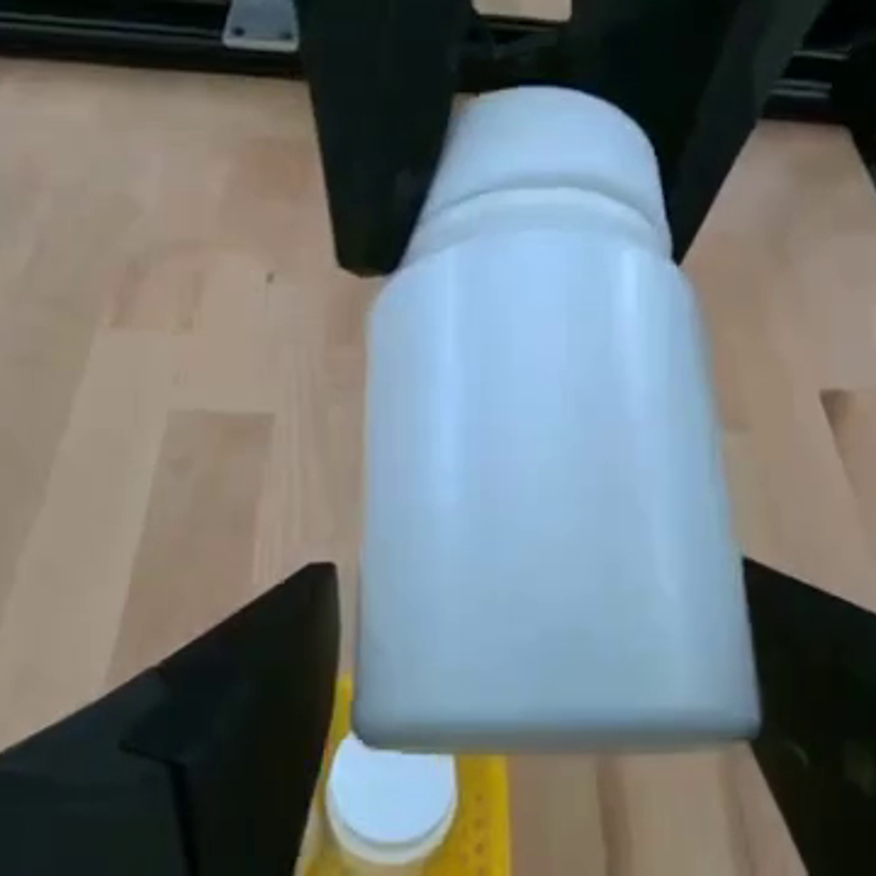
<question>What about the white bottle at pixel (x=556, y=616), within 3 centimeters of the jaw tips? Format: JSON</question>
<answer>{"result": false}</answer>
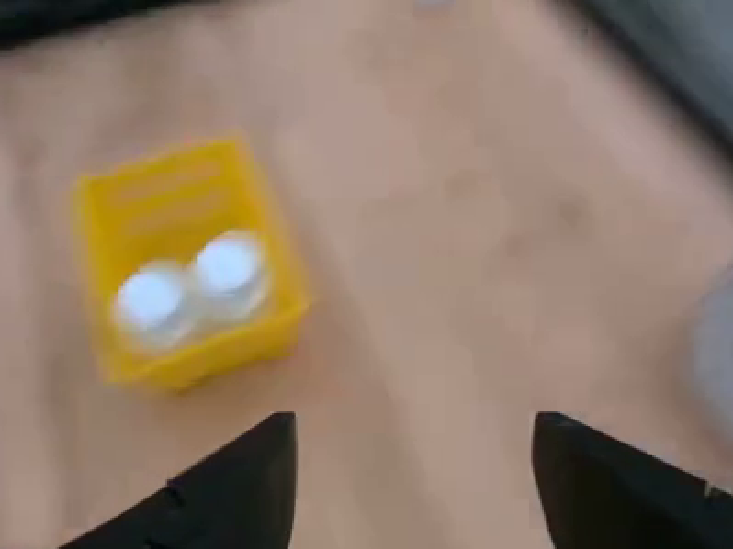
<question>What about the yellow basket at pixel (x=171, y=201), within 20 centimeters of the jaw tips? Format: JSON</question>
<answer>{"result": false}</answer>
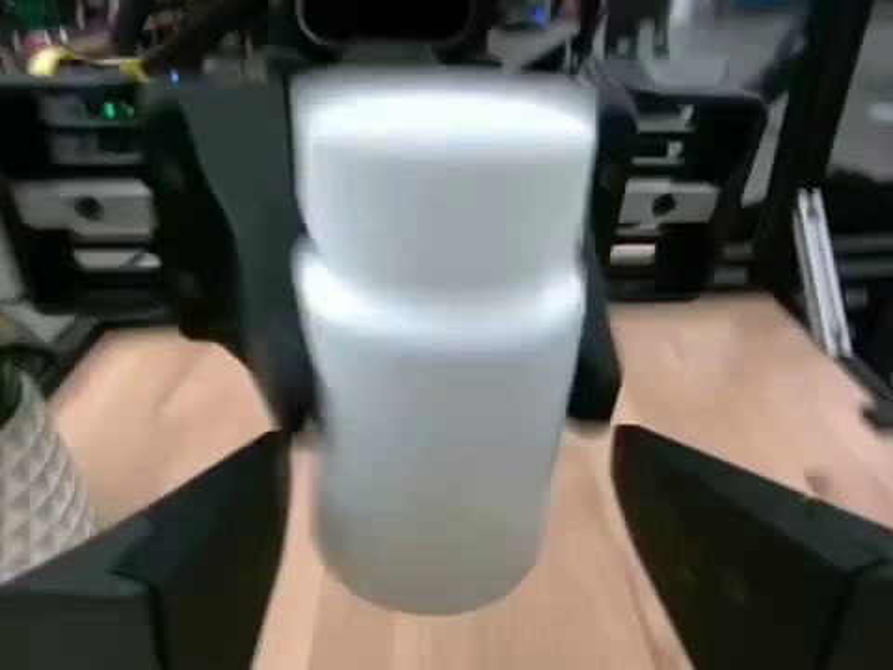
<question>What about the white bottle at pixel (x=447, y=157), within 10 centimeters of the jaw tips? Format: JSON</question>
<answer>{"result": true}</answer>
